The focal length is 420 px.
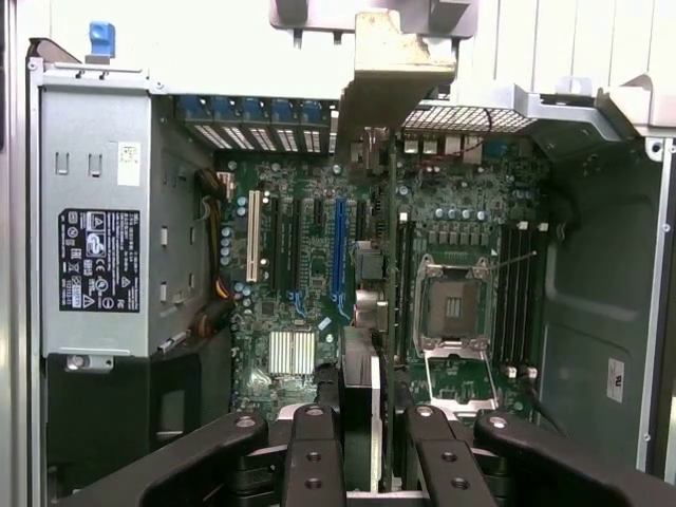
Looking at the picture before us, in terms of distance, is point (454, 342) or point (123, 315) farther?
point (454, 342)

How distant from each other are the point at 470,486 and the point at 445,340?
1.145ft

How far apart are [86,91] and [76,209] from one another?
72 mm

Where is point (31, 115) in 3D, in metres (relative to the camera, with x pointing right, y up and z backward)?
(-0.186, 0.087, -0.250)

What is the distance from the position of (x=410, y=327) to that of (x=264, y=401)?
162 mm

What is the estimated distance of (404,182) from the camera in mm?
406

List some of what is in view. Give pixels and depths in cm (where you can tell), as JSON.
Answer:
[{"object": "bracket", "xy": [395, 74]}, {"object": "CPU socket", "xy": [453, 305], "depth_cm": 41.2}, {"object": "power supply", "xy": [95, 243], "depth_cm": 25.7}, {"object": "gpu", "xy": [358, 371], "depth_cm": 12.6}]

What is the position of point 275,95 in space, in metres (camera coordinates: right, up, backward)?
(-0.037, 0.099, -0.251)

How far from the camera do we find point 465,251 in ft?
1.346

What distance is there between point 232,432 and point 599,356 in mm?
333

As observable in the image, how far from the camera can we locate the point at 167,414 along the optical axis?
0.914 ft

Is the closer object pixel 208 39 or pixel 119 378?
pixel 119 378

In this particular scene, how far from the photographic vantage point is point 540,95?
27.2 centimetres

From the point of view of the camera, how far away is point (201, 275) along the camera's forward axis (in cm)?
37.3

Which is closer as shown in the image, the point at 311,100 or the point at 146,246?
the point at 146,246

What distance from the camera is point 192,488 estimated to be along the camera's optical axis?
0.282 feet

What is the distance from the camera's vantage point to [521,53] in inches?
16.58

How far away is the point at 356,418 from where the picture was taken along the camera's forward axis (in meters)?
0.118
